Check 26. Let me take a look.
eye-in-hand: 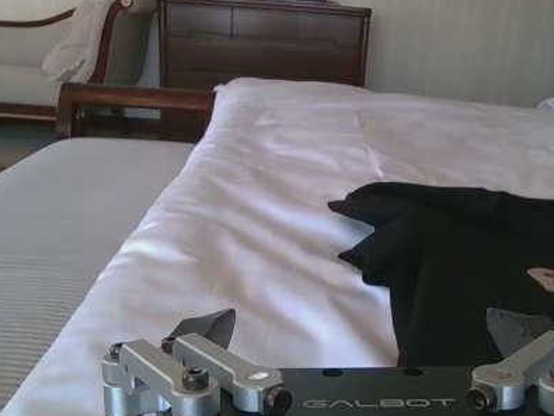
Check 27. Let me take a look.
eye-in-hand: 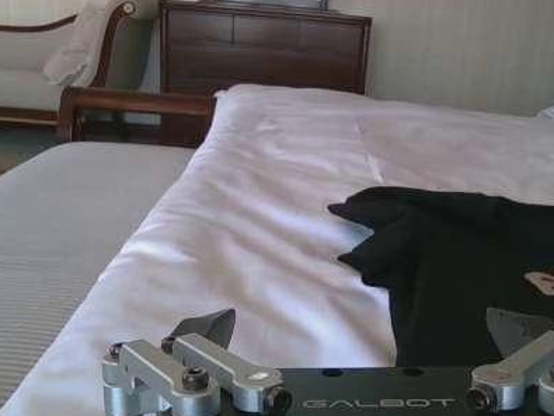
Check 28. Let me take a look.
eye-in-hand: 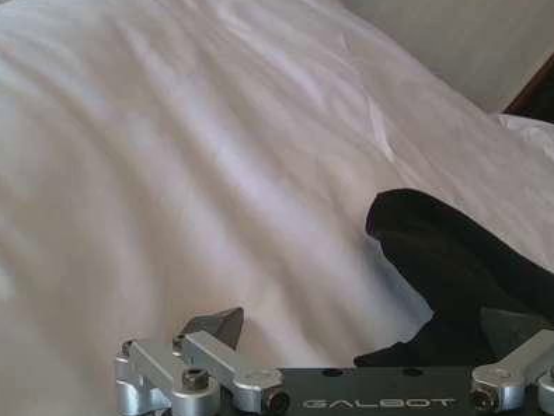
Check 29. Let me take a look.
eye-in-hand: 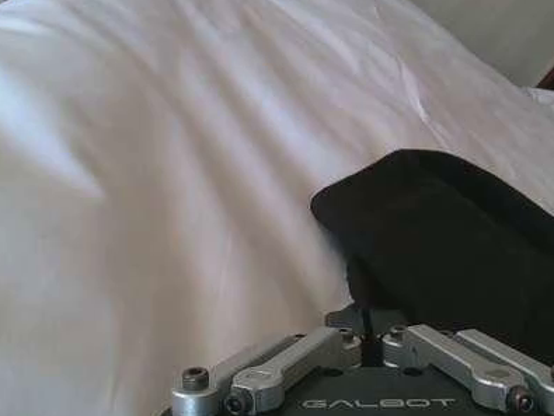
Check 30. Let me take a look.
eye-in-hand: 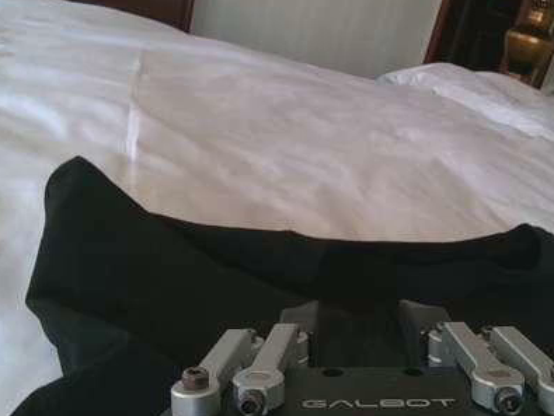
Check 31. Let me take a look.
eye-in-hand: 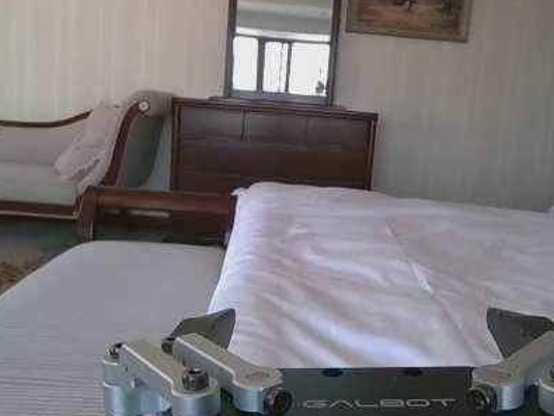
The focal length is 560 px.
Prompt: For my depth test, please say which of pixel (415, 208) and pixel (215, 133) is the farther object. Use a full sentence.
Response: Seen from the camera, of pixel (415, 208) and pixel (215, 133) the further one is pixel (215, 133).

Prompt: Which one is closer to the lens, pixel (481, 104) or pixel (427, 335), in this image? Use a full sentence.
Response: Looking at pixel (481, 104) and pixel (427, 335), the camera sits closer to pixel (427, 335).

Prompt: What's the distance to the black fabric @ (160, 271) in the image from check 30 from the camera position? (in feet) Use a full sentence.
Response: In camera coordinates, the black fabric @ (160, 271) in the image from check 30 has a depth of 0.9 ft.

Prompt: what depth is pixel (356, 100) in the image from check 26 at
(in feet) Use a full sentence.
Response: The distance between the camera and pixel (356, 100) in the image from check 26 comes out to 4.5 ft.

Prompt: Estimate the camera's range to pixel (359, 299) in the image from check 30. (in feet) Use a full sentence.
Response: Pixel (359, 299) in the image from check 30 appears at a camera distance of 1.1 ft.

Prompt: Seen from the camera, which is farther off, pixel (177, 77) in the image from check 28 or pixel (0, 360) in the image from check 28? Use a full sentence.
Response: Between pixel (177, 77) in the image from check 28 and pixel (0, 360) in the image from check 28, the one lying at greater depth is pixel (177, 77) in the image from check 28.

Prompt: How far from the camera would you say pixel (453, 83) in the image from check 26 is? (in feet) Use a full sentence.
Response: Measured from the camera, pixel (453, 83) in the image from check 26 is 11.6 ft away.

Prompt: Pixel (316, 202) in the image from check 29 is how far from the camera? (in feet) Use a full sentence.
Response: Relative to the camera, pixel (316, 202) in the image from check 29 sits at a depth of 0.9 ft.

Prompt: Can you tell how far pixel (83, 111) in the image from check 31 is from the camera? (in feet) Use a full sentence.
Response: Relative to the camera, pixel (83, 111) in the image from check 31 sits at a depth of 11.9 ft.

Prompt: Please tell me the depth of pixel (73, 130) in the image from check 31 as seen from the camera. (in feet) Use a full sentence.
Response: The depth at pixel (73, 130) in the image from check 31 is 11.4 ft.

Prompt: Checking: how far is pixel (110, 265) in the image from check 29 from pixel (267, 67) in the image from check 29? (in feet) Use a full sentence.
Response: Pixel (110, 265) in the image from check 29 and pixel (267, 67) in the image from check 29 sit about 0.8 ft from each other.

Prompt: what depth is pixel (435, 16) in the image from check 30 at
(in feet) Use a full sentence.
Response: The distance between the camera and pixel (435, 16) in the image from check 30 comes out to 11.4 ft.

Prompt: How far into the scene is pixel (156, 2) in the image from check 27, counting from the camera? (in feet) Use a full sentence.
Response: The distance between the camera and pixel (156, 2) in the image from check 27 comes out to 9.8 ft.

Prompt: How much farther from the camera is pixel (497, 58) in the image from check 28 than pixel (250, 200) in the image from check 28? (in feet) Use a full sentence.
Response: Pixel (497, 58) in the image from check 28 is farther from the camera than pixel (250, 200) in the image from check 28 by 10.0 ft.

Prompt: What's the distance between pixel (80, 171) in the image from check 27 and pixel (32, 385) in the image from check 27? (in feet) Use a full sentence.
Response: The actual distance between pixel (80, 171) in the image from check 27 and pixel (32, 385) in the image from check 27 is close to 3.5 ft.

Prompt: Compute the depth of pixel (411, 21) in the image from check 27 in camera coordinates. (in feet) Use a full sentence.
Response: From where the picture was taken, pixel (411, 21) in the image from check 27 is about 11.2 ft away.

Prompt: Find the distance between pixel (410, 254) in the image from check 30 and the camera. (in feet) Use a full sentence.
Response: Looking through the camera, pixel (410, 254) in the image from check 30 is about 1.2 ft away.

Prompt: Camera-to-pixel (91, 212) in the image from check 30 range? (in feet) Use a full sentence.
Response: The distance between the lens and pixel (91, 212) in the image from check 30 is 1.0 ft.

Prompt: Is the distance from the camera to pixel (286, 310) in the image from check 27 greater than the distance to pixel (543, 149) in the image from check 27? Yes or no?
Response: No.

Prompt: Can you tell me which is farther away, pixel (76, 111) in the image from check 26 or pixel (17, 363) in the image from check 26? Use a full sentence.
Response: Depth comparison of pixel (76, 111) in the image from check 26 and pixel (17, 363) in the image from check 26: the farther is pixel (76, 111) in the image from check 26.

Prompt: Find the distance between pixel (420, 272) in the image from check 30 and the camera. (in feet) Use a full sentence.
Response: The range from the camera to pixel (420, 272) in the image from check 30 is 1.2 ft.

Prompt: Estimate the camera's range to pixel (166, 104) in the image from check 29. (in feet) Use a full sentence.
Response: Pixel (166, 104) in the image from check 29 has a depth from the camera of 0.9 ft.

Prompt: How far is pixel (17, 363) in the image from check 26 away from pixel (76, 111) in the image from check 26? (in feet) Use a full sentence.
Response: distance from pixel (17, 363) in the image from check 26 to pixel (76, 111) in the image from check 26 is roughly 3.9 ft

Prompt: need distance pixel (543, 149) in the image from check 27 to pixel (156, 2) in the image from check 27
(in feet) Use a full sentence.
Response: The vector from pixel (543, 149) in the image from check 27 to pixel (156, 2) in the image from check 27 has a length of 8.1 ft.

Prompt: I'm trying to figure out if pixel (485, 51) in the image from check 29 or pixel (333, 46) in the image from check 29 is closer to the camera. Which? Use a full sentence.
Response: Measured from the camera, the closer of pixel (485, 51) in the image from check 29 and pixel (333, 46) in the image from check 29 is pixel (333, 46) in the image from check 29.

